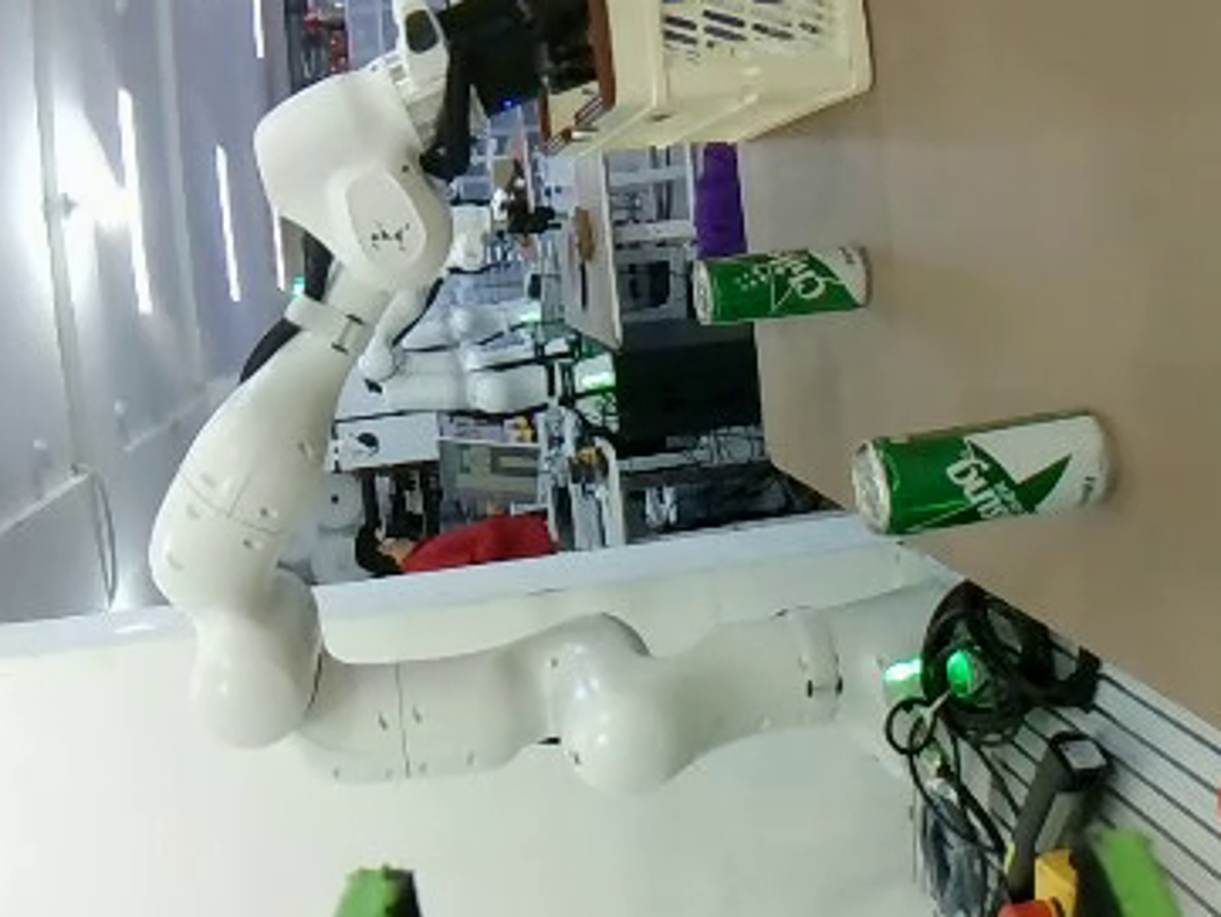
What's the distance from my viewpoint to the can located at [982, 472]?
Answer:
61.6 cm
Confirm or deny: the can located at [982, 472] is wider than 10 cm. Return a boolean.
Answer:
false
